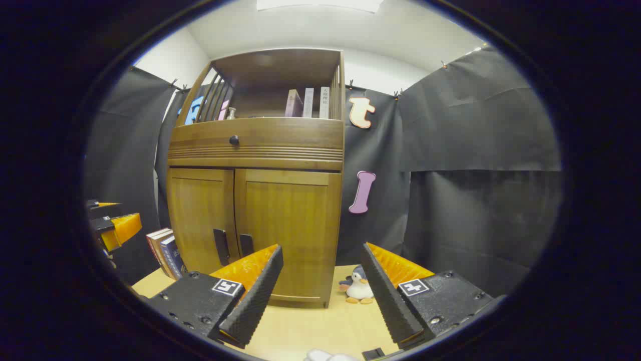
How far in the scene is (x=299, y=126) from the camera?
1.225ft

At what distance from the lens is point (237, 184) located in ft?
1.200

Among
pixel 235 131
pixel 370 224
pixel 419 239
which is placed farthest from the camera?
pixel 370 224

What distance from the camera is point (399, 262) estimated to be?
98 mm

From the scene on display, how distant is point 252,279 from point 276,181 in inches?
12.17

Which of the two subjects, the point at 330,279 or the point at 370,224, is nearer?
the point at 330,279

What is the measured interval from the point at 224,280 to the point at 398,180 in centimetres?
109.5

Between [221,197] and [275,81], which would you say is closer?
[221,197]

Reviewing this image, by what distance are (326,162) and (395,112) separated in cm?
99.5

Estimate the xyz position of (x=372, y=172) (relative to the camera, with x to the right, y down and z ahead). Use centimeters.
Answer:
(31.8, -8.7, 96.2)

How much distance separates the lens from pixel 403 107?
3.085 feet

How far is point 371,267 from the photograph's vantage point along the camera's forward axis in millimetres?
106

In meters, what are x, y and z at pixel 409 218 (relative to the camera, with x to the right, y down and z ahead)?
(0.591, 0.259, 0.936)

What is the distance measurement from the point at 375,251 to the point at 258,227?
336mm

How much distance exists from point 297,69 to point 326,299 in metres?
1.048

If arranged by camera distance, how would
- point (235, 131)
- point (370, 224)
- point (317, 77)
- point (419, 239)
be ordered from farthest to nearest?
point (370, 224), point (419, 239), point (317, 77), point (235, 131)

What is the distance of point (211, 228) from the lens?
0.367 m

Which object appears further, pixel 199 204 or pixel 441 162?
pixel 441 162

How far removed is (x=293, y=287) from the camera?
0.403 m

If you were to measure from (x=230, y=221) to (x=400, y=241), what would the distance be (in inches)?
42.42

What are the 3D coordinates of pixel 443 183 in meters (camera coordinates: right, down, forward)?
(0.602, -0.006, 0.616)

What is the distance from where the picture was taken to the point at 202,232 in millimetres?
363

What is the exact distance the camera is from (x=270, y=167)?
0.368 metres
